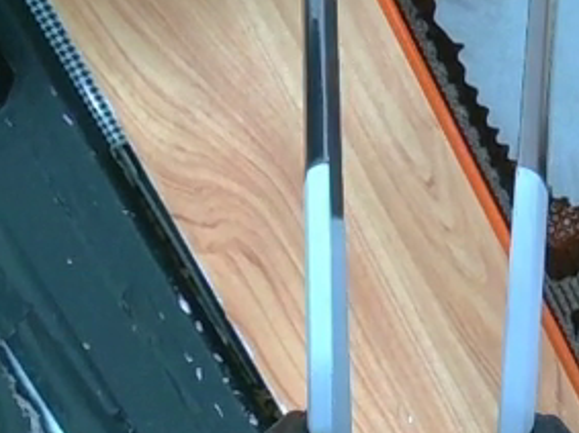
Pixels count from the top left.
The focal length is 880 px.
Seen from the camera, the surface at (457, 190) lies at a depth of 274 mm.
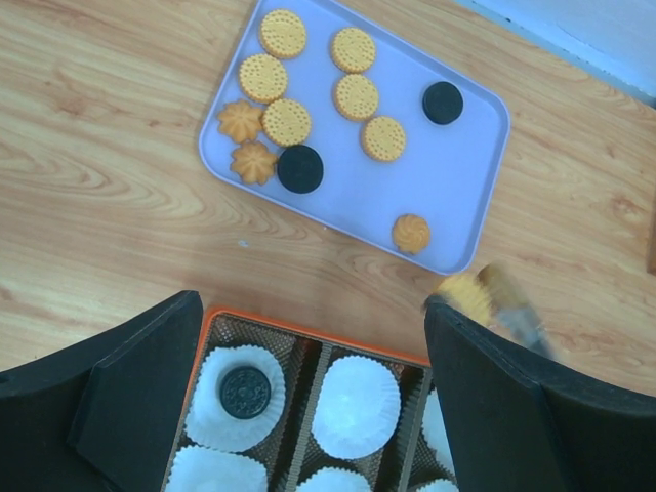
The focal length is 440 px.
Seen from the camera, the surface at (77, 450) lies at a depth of 72 mm.
